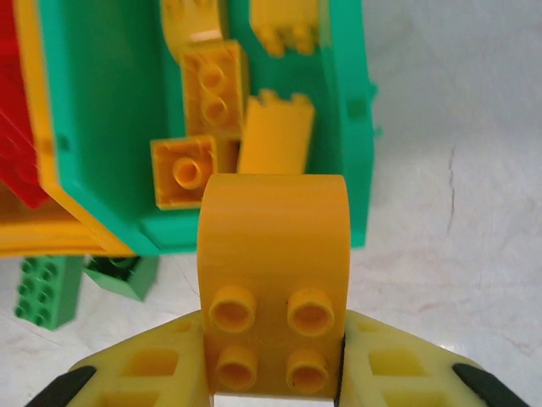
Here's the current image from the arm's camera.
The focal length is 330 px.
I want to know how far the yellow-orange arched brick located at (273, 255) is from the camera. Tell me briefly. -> Around 0.068 m.
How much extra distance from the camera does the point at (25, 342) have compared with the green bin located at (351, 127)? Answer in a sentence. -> The gap is 0.142 m.
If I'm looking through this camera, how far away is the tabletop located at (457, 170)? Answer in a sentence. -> It's 0.172 m away.
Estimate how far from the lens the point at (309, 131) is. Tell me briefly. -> Around 0.153 m.
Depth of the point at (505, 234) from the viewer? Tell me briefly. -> 0.170 m from the camera.
